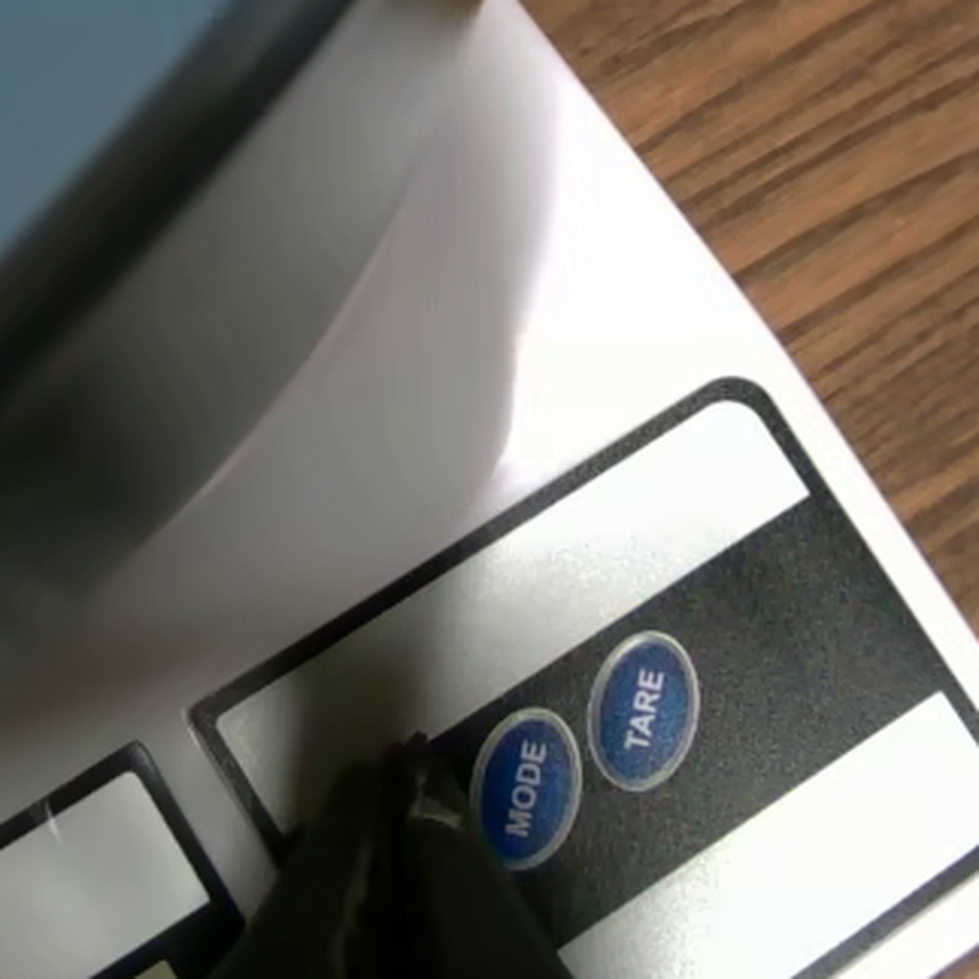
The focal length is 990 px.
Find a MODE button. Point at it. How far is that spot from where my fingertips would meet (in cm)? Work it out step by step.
Where the fingertips would meet: at (399, 817), depth ~ 9.5 cm
MODE button: at (519, 786), depth ~ 9.9 cm
Forward = object depth - fingertip depth = 9.9 - 9.5 = 0.4 cm
Right of the fingertips ~ 1.2 cm
Down from the fingertips ~ -0.2 cm
Straight-line distance = sqrt(forward**2 + right**2 + down**2) = sqrt(0.4**2 + 1.2**2 + (-0.2)**2) = 1.3 cm
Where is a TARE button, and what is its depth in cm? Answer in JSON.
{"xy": [644, 713], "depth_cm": 10.0}
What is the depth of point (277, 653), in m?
0.100
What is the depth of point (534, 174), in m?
0.111
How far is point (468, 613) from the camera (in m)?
0.101
